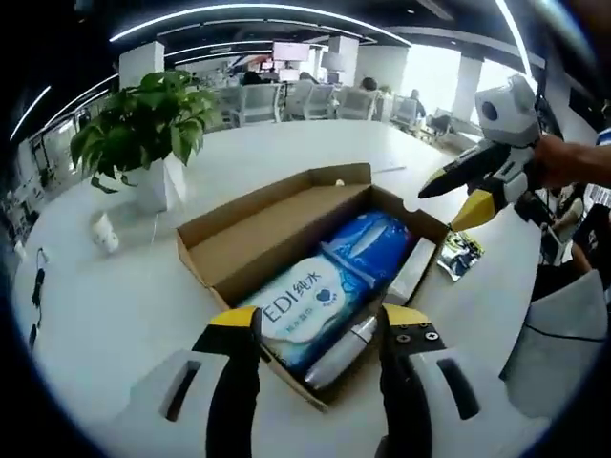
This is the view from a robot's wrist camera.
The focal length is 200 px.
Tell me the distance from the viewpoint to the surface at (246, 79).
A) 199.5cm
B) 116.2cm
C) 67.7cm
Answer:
A
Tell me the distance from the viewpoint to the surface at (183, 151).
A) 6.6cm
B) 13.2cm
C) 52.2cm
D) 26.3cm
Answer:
D
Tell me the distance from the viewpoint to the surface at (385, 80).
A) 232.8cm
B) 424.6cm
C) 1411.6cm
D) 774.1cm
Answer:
B
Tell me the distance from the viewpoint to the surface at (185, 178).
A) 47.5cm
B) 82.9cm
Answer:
A
